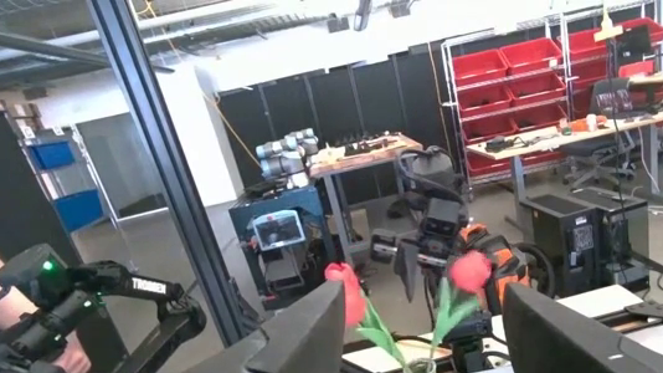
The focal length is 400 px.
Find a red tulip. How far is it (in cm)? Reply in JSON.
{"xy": [471, 269], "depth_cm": 54.4}
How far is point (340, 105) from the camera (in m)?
4.30
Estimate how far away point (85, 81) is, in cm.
383.1
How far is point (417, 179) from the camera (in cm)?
57.5
